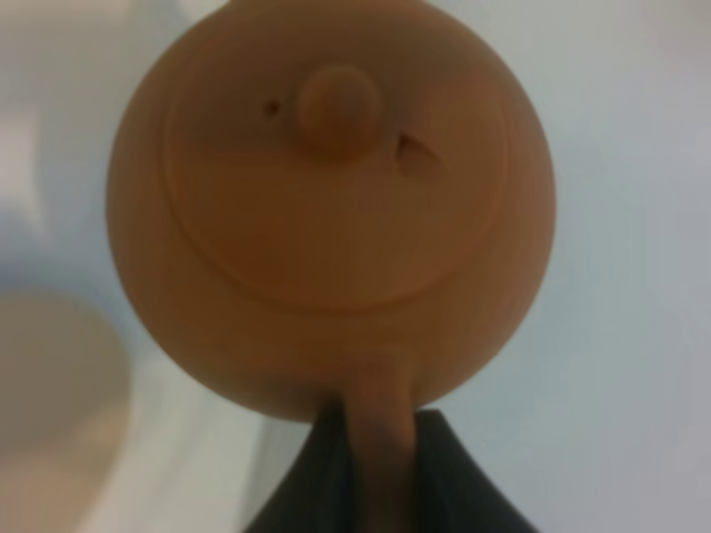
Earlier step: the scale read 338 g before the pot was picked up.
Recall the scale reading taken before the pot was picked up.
338 g
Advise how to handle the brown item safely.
Grip it gently but firmly by the handle and keep it level so the lid doesn't slip off.
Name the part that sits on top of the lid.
A round knob
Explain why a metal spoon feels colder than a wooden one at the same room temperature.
Metal conducts heat away from your hand faster than wood does.
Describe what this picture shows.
A blurry close-up from above shows a brown teapot with a round knob on its lid, held by dark gripper jaws over a pale surface, with a beige rounded shape at the left.
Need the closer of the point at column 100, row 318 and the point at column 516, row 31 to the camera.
The point at column 100, row 318.
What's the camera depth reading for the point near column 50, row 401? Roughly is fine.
230 mm.
